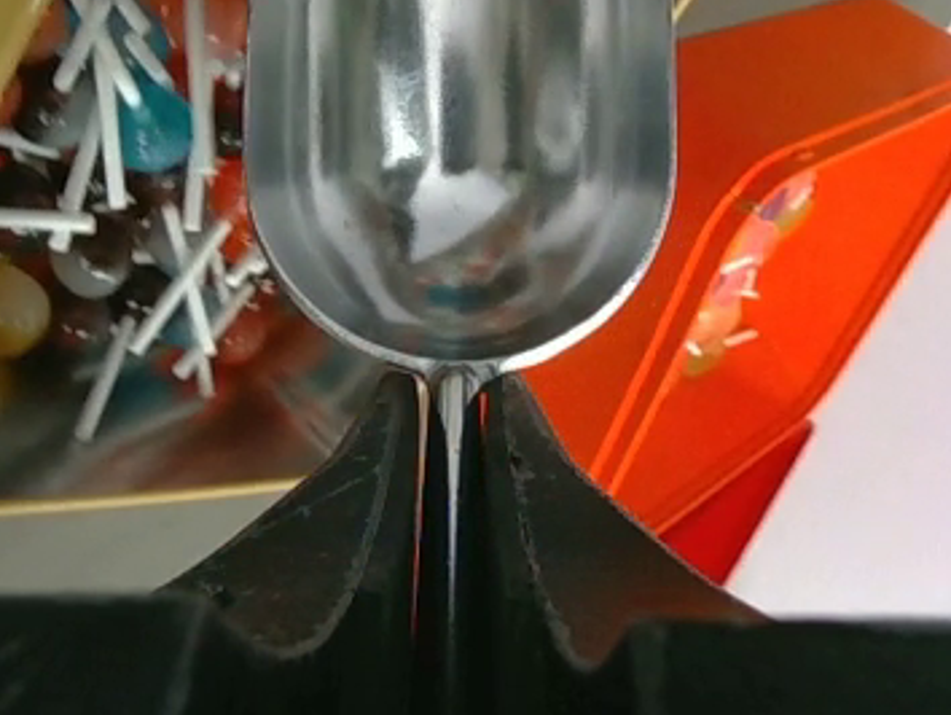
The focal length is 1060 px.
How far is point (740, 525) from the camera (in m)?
0.57
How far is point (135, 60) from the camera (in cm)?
16.5
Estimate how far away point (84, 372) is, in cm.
18.3
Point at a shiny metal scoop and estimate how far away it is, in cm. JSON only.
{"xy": [463, 68], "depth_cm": 14.0}
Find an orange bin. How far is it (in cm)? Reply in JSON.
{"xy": [839, 119], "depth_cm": 29.4}
